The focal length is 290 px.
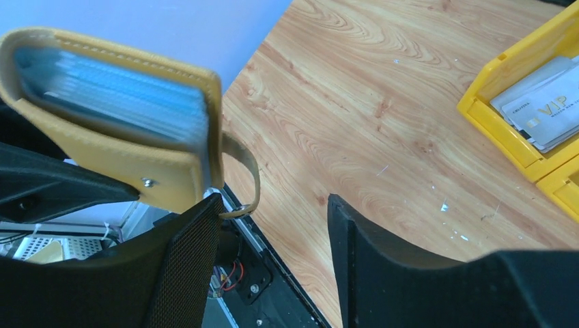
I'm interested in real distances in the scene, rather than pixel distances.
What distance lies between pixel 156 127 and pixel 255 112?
0.498m

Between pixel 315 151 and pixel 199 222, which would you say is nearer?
pixel 199 222

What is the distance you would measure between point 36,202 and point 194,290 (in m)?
0.132

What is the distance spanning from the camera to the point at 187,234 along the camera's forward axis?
97 millimetres

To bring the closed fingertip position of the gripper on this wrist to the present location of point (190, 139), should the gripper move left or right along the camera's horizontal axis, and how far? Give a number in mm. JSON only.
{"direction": "left", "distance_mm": 27}

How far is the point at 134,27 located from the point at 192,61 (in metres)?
0.123

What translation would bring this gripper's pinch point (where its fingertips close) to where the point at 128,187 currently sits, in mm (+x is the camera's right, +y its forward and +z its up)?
(-76, 3, 6)

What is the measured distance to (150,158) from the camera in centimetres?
10.2

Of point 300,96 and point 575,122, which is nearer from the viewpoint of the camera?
point 575,122

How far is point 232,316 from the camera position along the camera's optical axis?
496mm

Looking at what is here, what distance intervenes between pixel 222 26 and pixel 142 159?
0.565 metres

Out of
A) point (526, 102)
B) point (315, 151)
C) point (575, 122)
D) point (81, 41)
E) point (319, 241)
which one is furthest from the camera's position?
point (315, 151)

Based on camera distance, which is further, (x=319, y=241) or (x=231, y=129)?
(x=231, y=129)

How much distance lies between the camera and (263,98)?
1.919 feet

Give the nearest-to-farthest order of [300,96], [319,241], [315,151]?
1. [319,241]
2. [315,151]
3. [300,96]

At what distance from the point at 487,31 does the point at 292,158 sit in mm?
336

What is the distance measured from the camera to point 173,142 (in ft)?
0.332

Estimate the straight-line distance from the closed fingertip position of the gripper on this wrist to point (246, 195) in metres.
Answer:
0.405

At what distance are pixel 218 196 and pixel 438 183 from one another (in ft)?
1.091

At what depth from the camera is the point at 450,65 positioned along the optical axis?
16.15 inches

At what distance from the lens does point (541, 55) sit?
0.326 meters

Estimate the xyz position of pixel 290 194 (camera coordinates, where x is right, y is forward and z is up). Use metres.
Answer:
(0.006, 0.498, -0.054)

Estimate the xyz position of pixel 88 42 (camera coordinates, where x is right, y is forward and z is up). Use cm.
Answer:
(-6.6, 9.7, 4.0)

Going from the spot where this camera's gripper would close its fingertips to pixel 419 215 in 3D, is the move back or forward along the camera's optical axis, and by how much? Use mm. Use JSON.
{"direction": "forward", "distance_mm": 235}

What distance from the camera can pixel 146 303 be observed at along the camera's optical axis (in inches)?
2.73

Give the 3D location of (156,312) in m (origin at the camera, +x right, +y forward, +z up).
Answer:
(-0.033, 0.074, -0.038)

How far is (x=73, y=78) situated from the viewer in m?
0.098
